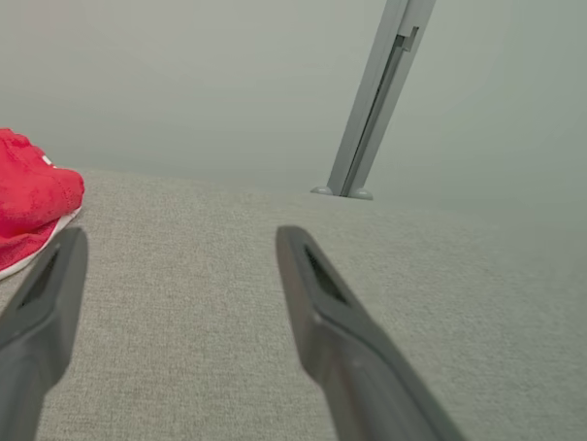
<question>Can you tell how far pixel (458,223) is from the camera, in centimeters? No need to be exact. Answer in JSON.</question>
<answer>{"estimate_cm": 50}</answer>
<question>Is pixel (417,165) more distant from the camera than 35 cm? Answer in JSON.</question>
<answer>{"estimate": true}</answer>
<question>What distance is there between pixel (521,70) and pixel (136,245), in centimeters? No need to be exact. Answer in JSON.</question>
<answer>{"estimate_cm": 68}</answer>
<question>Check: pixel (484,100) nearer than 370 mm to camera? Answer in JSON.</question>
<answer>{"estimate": false}</answer>
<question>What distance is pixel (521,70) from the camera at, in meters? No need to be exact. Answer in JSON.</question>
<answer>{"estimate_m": 0.78}</answer>
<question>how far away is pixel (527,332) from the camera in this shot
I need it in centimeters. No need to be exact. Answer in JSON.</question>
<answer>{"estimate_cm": 35}</answer>
